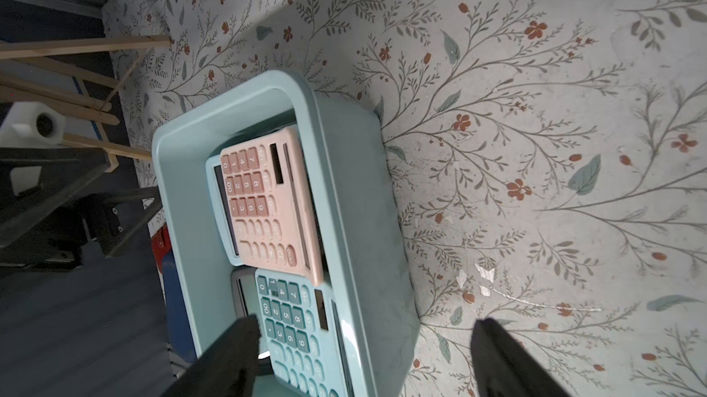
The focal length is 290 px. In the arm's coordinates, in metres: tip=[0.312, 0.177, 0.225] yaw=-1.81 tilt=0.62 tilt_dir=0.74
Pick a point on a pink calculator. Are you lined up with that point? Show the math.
Pink calculator: pixel (263, 164)
Spot straight below the gripper: (487, 196)
Offset right in the picture ≈ -0.167 m
Offset up in the picture ≈ 0.029 m
Picture right, in the arm's axes = (cos(yaw), sin(yaw)) = (cos(-1.81), sin(-1.81)) = (-0.237, -0.972)
Picture up, in the arm's axes = (-sin(yaw), cos(yaw)) = (0.972, -0.237)
Move = offset right × picture right + offset up × picture up = -0.167 × (-0.237, -0.972) + 0.029 × (0.972, -0.237) = (0.068, 0.155) m
Target = tip + move = (0.312, 0.177) + (0.068, 0.155) = (0.380, 0.332) m
Length of the move = √(0.068² + 0.155²) = 0.169 m
Lined up (within 0.02 m)? 0.169 ≥ 0.02, so no
